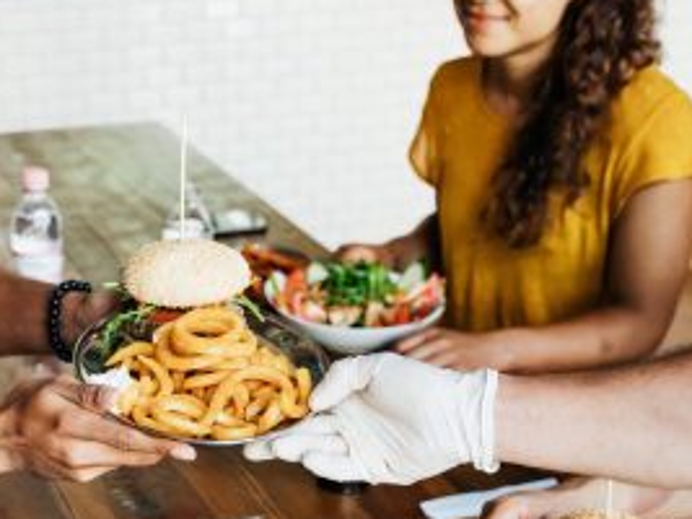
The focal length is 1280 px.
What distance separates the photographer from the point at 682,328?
16.1 feet

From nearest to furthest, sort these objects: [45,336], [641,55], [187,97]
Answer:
[45,336]
[641,55]
[187,97]

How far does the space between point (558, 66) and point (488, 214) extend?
32 centimetres

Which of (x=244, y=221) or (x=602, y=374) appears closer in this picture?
(x=602, y=374)

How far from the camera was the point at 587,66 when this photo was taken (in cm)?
245

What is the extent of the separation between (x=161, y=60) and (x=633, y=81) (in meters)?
2.37

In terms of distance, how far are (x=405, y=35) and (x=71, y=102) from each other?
1284mm

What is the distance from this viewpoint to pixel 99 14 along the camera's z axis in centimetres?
432

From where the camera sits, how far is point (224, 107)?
466cm

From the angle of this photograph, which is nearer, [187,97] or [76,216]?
[76,216]

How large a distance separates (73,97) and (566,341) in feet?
8.36

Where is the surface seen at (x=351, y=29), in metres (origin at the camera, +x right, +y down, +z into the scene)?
(0.01, -0.84, 4.74)

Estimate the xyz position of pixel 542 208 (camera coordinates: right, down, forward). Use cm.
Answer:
(37, -10, 250)

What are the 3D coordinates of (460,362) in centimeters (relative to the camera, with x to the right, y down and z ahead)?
(18, 17, 213)

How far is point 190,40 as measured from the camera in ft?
14.8

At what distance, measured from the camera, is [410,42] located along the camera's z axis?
4860mm

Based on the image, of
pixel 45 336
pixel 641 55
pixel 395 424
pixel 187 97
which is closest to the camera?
pixel 395 424

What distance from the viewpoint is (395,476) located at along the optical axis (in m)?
1.70

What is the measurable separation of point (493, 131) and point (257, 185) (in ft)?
7.44

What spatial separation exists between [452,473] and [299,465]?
0.22m

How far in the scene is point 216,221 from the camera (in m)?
2.76

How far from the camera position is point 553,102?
2.51 meters

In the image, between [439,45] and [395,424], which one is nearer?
[395,424]
